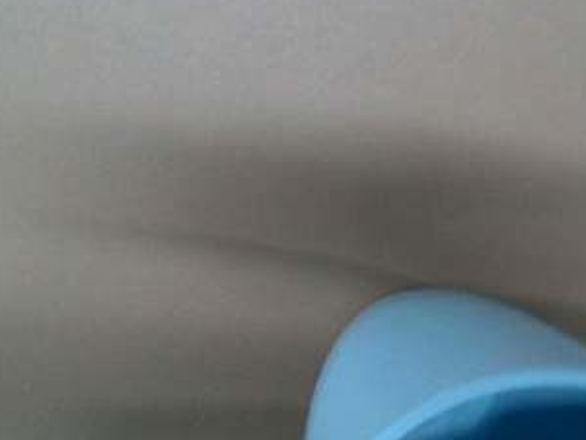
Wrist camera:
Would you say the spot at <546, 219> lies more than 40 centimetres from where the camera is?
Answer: nope
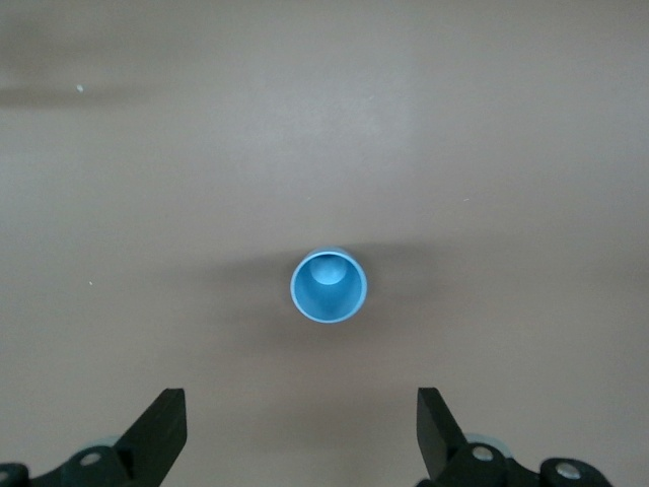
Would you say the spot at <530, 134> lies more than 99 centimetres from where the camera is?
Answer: nope
